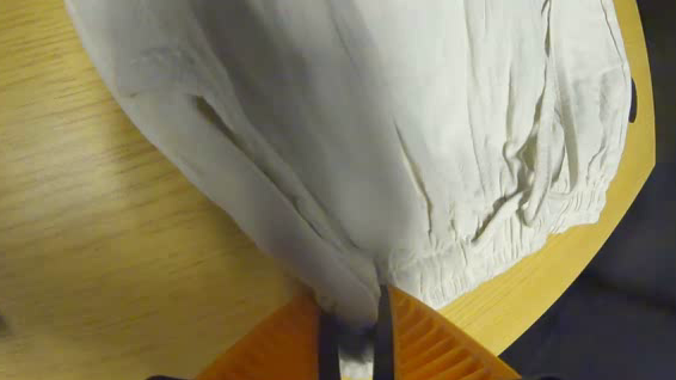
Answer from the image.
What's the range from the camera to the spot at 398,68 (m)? 0.130 meters
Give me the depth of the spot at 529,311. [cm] 24.6 centimeters
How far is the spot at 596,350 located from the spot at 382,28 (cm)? 57.4 centimeters
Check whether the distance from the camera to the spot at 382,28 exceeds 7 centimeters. yes
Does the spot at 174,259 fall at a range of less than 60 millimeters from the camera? no
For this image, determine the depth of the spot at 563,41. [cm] 19.6 centimeters
